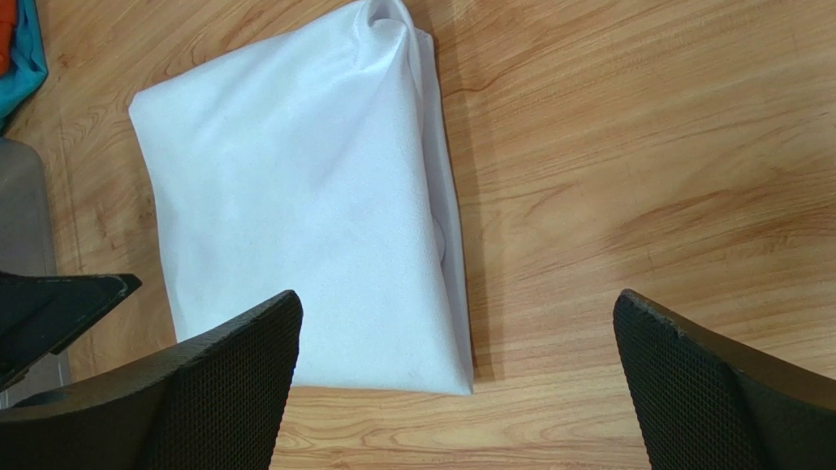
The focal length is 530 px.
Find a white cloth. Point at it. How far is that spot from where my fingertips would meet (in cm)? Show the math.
Where the fingertips would meet: at (460, 296), depth ≈ 14.9 cm
White cloth: at (294, 145), depth ≈ 29.9 cm
Ahead = object depth - fingertip depth = 29.9 - 14.9 = 15.0 cm
Right of the fingertips ≈ -9.6 cm
Down from the fingertips ≈ -6.9 cm
Total distance = √(ahead² + right² + down²) = √(15.0² + (-9.6)² + (-6.9)²) = 19.1 cm
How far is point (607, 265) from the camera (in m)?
0.231
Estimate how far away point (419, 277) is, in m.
0.253
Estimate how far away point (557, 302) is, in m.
0.245
